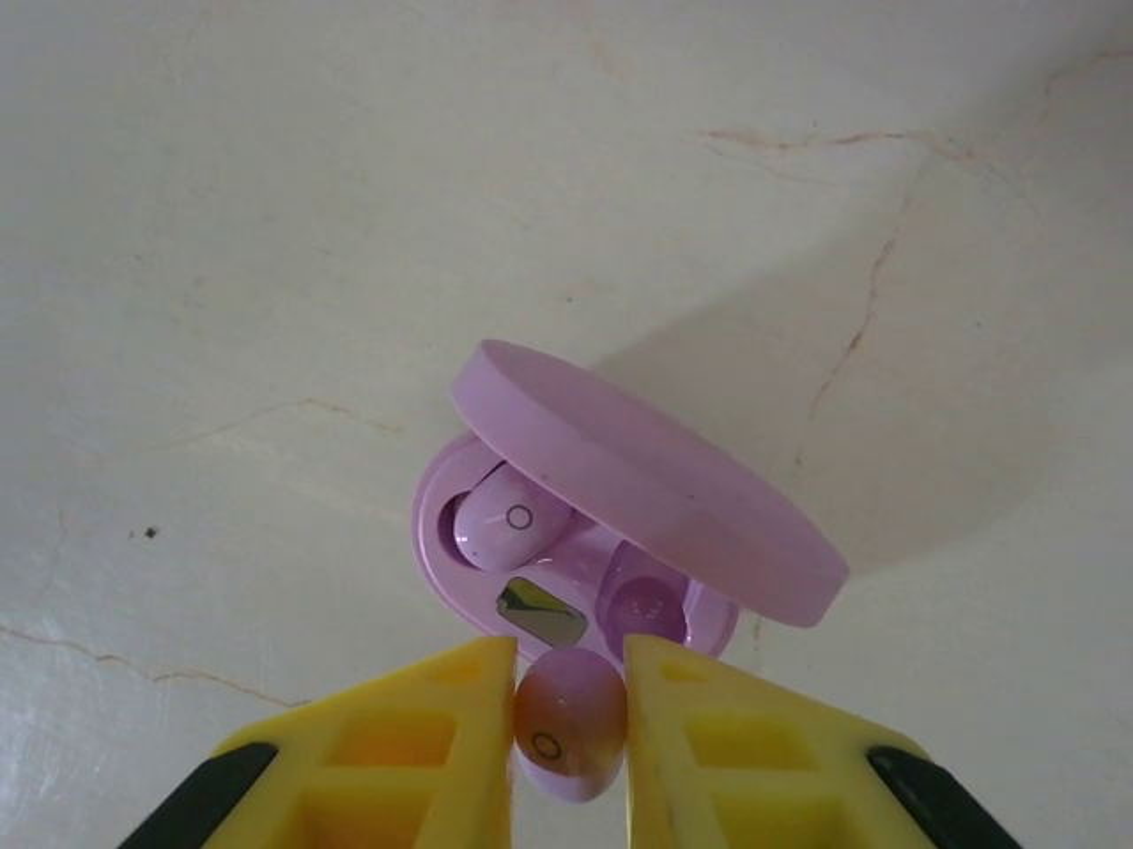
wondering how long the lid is 0.056 m
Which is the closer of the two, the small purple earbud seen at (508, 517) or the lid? the lid
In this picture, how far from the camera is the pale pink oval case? 0.082 m
